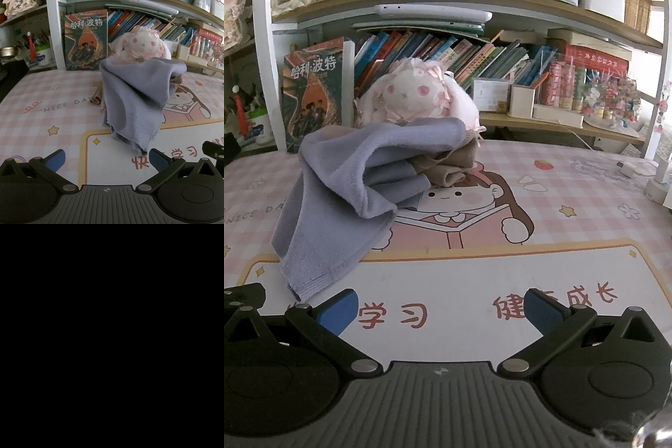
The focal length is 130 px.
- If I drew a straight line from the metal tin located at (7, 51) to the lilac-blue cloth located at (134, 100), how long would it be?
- About 62.9 centimetres
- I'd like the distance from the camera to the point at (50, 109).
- About 29.4 centimetres
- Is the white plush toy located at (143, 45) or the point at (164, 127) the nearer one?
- The point at (164, 127)
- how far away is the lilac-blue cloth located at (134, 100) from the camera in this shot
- About 24.1 centimetres
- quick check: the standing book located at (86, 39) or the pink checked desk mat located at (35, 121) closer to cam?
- The pink checked desk mat
